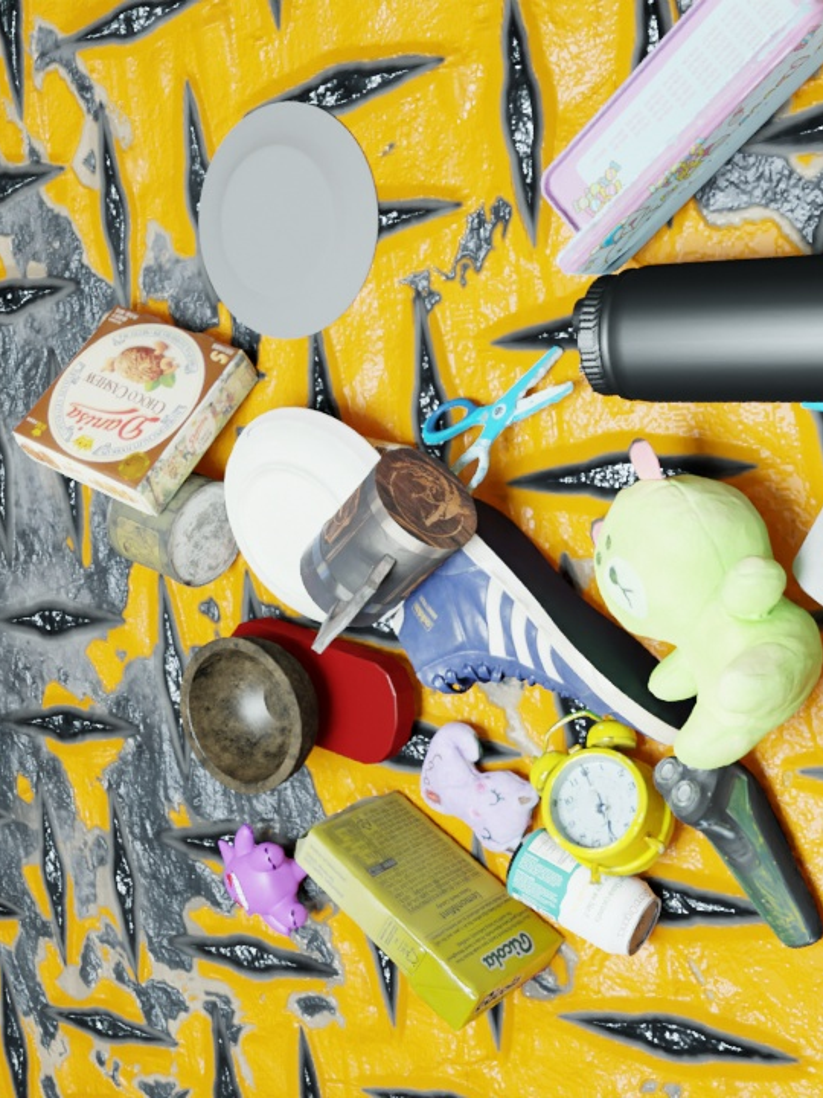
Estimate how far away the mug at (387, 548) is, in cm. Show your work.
Edges: (312, 644), (473, 496)
Real size ≈ 14.6 cm
Size in pixels = sqrt((473 - 312)^2 + (644 - 496)^2) = 219 px
Focal length ≈ 1400 px
Distance from the camera = focal length * real size / size in pixels = 1400 * 14.6 / 219 = 93.3 cm
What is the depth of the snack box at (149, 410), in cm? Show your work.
Edges: (190, 331), (81, 483)
Real size ≈ 15.0 cm
Size in pixels = sqrt((190 - 81)^2 + (483 - 331)^2) = 187 px
Distance from the camera = focal length * real size / size in pixels = 1400 * 15.0 / 187 = 112.3 cm
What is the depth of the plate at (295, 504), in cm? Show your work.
Edges: (339, 420), (278, 601)
Real size ≈ 14.5 cm
Size in pixels = sqrt((339 - 278)^2 + (601 - 420)^2) = 191 px
Distance from the camera = focal length * real size / size in pixels = 1400 * 14.5 / 191 = 106.3 cm
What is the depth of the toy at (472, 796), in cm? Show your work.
Edges: (429, 744), (523, 836)
Real size ≈ 9.7 cm
Size in pixels = sqrt((523 - 429)^2 + (836 - 744)^2) = 132 px
Distance from the camera = focal length * real size / size in pixels = 1400 * 9.7 / 132 = 102.9 cm
